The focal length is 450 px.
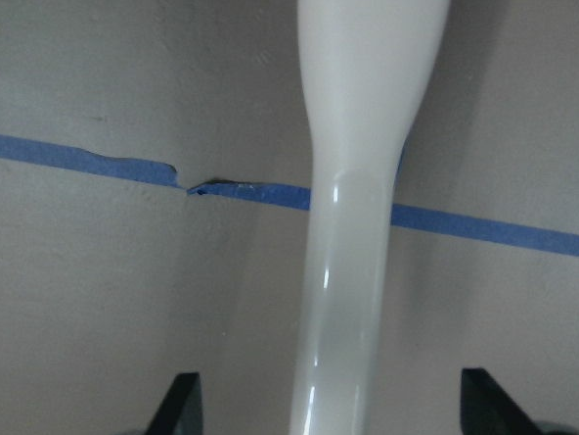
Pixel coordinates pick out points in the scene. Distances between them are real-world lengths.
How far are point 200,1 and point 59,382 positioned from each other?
0.661 ft

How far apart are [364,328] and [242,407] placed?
0.144 m

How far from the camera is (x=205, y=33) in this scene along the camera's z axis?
165mm

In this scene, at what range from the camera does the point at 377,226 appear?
12.3cm

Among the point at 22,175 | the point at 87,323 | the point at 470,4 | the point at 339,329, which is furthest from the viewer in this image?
the point at 87,323

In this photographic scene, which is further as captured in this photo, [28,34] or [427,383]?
[427,383]

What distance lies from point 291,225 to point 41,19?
0.401 ft

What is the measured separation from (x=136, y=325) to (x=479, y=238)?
0.539ft

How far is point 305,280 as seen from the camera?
130mm

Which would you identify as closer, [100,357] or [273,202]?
[273,202]

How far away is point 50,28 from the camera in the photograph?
0.546 feet

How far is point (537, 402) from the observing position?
23.2 cm

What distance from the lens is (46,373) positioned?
23.6cm

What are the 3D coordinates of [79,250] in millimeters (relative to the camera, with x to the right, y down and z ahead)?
(-94, 15, 205)

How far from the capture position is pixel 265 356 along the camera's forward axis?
226 millimetres

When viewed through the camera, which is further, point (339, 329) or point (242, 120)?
point (242, 120)

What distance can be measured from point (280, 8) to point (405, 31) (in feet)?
0.208

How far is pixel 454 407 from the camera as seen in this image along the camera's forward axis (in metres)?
0.236

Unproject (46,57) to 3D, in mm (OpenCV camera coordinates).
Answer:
(-91, -60, 171)

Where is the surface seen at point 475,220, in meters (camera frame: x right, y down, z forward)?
(0.079, 0.001, 0.191)

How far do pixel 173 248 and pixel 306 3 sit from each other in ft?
0.408

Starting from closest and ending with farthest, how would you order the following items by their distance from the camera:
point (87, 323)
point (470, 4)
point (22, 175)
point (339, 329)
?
point (339, 329) < point (470, 4) < point (22, 175) < point (87, 323)

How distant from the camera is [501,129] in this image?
17.5 cm
